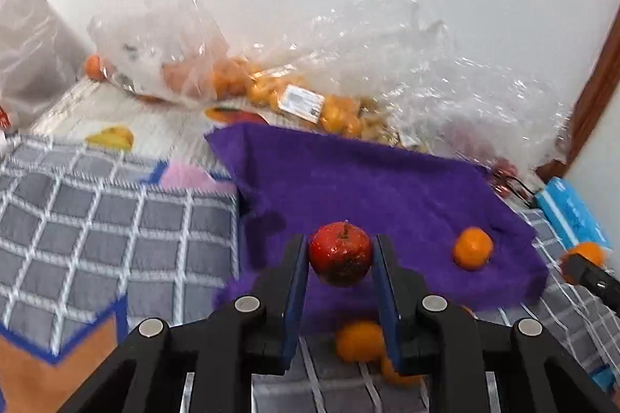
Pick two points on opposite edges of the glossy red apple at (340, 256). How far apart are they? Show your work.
Actual size ≈ 2.5 cm
Edges: (340, 221), (340, 287)
Size in pixels = 287 - 221 = 66 px
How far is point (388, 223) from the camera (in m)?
0.32
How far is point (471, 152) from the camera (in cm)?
46.9
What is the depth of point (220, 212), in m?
0.25
